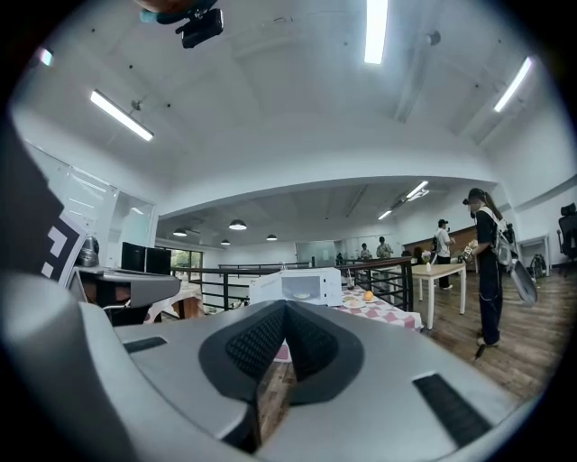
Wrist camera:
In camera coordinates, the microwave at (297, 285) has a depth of 1084 mm.
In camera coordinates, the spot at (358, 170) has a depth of 1722 mm.
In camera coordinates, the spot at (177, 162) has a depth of 2336 mm.
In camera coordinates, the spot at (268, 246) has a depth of 5417 mm.
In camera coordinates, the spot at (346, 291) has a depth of 1257 mm.
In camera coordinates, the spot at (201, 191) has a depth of 2224 mm.
